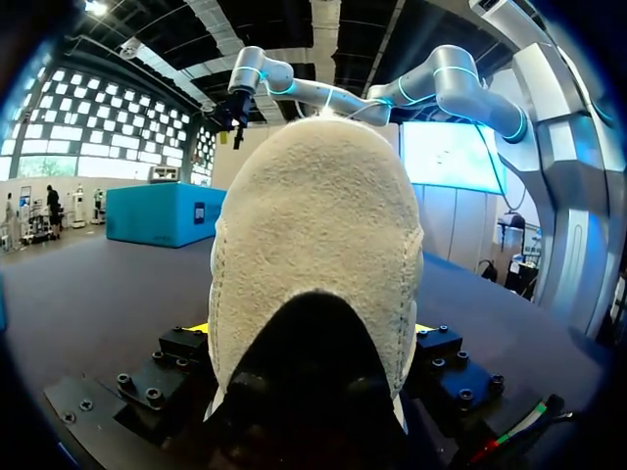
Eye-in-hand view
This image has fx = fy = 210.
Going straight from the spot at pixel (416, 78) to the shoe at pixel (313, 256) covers 0.636 m.
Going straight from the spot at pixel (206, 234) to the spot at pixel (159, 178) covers 3.373 m.
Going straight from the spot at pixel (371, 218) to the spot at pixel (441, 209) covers 2.524 m.
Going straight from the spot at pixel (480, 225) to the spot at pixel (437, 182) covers 1.031 m.
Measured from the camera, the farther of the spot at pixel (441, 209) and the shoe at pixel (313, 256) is the spot at pixel (441, 209).
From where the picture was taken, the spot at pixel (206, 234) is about 0.517 m away.
